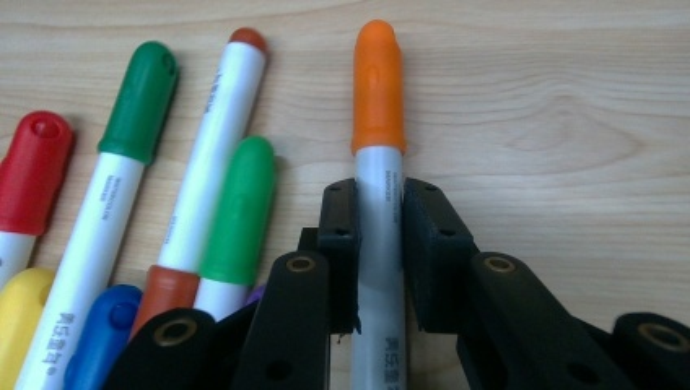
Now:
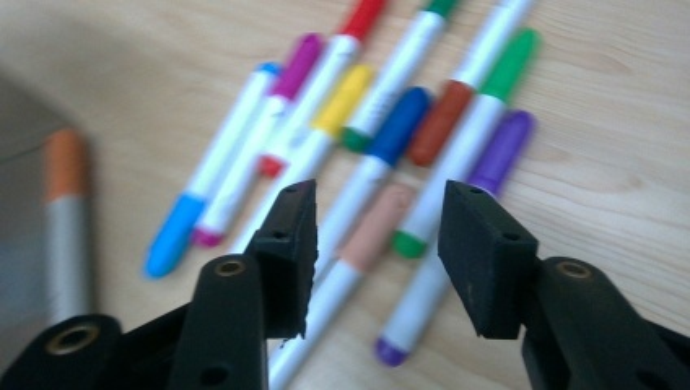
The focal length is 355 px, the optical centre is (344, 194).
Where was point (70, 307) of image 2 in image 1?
out of view
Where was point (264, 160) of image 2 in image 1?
out of view
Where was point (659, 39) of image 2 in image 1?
[446, 89]
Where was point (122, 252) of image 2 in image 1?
out of view
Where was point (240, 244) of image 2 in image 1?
out of view
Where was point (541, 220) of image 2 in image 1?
out of view
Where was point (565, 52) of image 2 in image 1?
[328, 145]
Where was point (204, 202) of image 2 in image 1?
out of view
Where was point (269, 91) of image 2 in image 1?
out of view
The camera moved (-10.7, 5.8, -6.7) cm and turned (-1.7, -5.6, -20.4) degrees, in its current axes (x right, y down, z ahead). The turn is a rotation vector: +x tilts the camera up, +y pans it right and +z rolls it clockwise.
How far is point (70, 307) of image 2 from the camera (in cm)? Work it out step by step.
In image 1: out of view, so can't triangulate
Depth by eye ≈ 17.9 cm
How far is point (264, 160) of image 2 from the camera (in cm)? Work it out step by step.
In image 1: out of view, so can't triangulate
Depth by eye ≈ 18.9 cm
